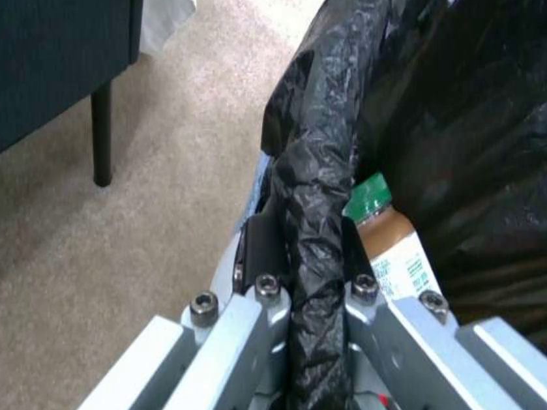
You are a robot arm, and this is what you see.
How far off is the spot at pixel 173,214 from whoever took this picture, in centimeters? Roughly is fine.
53
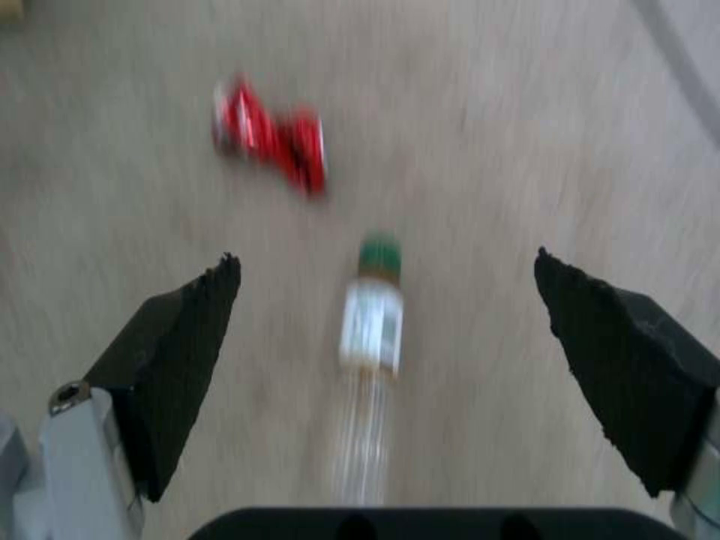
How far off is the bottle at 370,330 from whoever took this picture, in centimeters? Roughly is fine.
28
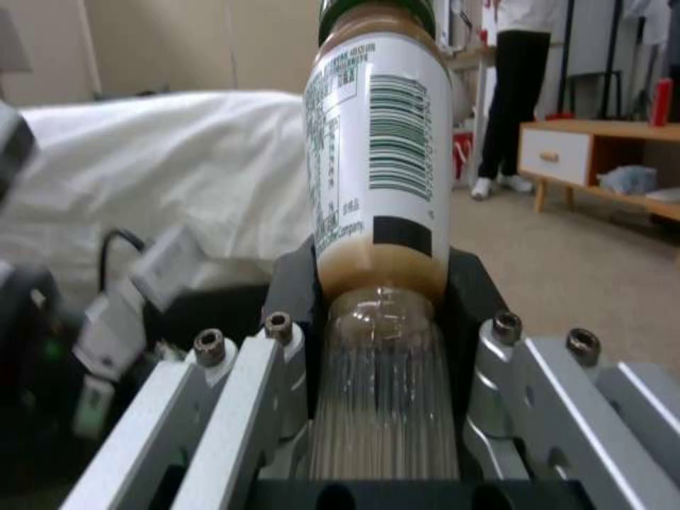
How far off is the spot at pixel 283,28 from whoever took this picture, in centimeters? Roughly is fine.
351
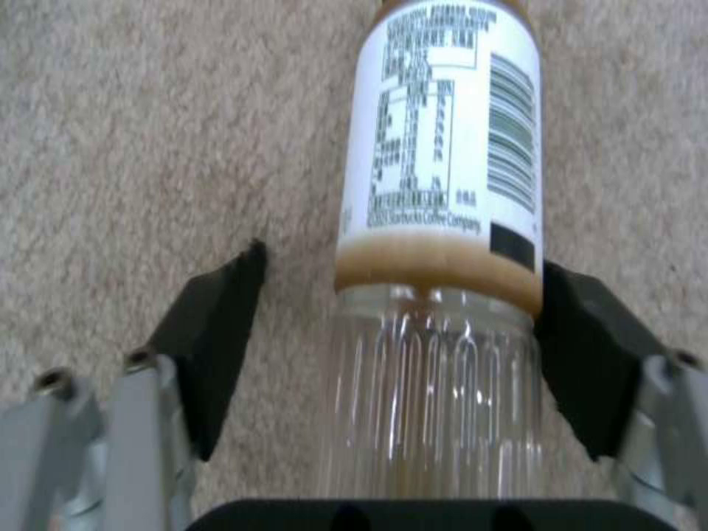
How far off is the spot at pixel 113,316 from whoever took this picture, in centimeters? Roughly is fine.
12
